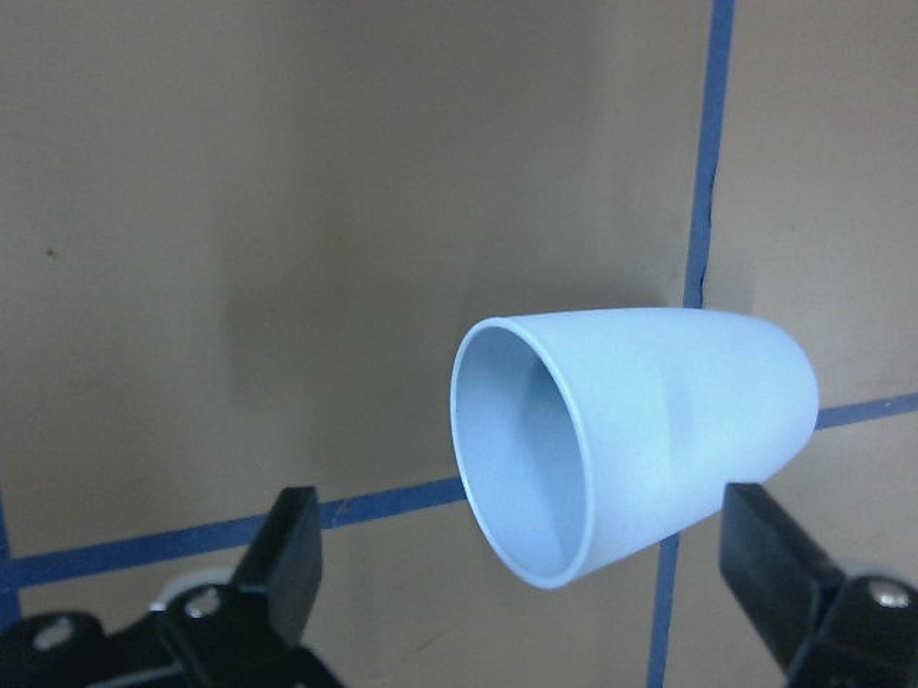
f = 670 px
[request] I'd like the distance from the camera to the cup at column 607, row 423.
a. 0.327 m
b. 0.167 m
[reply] b
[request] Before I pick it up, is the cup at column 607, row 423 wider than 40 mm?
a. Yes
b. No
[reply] a
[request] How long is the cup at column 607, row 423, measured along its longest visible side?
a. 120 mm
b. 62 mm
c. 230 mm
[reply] a
